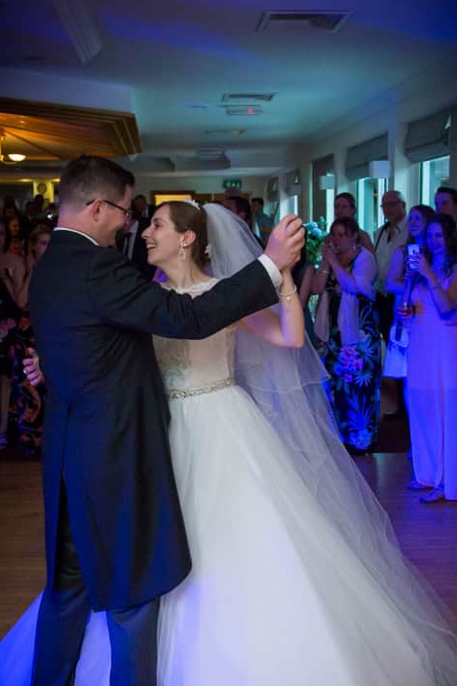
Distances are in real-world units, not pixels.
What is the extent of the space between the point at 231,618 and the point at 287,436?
2.21 feet

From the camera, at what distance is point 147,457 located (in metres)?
2.14

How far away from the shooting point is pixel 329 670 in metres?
2.09

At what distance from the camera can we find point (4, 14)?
6.64 m

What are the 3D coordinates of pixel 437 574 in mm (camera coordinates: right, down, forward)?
(880, 976, 3620)

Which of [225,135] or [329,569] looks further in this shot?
[225,135]

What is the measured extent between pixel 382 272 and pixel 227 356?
4.88m

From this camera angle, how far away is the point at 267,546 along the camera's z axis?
2221 mm

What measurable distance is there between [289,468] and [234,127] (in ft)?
42.7

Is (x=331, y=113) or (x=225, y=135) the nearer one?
(x=331, y=113)

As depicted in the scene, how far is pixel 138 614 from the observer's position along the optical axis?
2.14 m

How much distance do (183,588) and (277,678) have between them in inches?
13.1

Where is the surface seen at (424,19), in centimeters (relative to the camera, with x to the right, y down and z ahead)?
(157, -259, 702)

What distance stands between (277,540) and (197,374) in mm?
527

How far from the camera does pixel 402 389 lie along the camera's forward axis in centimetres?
726

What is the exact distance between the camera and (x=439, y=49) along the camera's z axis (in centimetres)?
813

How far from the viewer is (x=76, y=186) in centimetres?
217

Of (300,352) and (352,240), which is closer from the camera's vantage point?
(300,352)

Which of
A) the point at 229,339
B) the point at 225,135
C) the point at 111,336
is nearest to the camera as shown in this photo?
the point at 111,336

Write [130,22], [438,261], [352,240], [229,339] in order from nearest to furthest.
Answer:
[229,339] → [438,261] → [352,240] → [130,22]

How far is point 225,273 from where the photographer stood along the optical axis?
264 cm

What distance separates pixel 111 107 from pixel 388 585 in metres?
8.72

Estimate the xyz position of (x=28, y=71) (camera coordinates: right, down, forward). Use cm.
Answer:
(-209, -284, 928)
